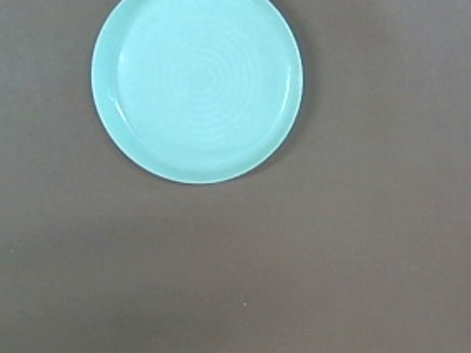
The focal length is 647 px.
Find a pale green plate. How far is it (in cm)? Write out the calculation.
Location: (197, 77)
Endpoints: (90, 77), (303, 77)
Apparent size = 303 - 90 = 213 px
Real size ~ 18.7 cm
Distance = focal length * real size / apparent size = 647 * 18.7 / 213 = 56.8 cm
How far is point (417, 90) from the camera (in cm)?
57.6
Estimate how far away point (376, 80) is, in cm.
57.6
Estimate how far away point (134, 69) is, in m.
0.575
